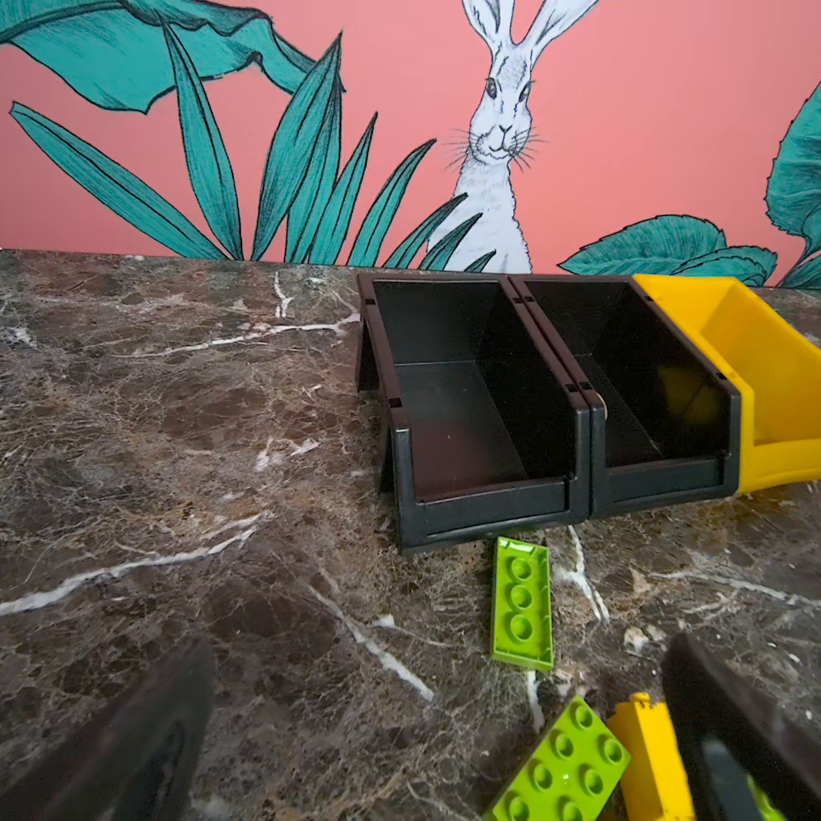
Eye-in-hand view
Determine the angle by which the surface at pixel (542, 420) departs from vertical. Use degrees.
1
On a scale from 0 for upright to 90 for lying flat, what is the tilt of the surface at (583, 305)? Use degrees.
1
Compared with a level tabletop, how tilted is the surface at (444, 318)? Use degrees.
89
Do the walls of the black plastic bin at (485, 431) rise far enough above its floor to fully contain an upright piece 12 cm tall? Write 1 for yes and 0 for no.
0
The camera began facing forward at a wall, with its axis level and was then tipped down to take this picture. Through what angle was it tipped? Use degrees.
46
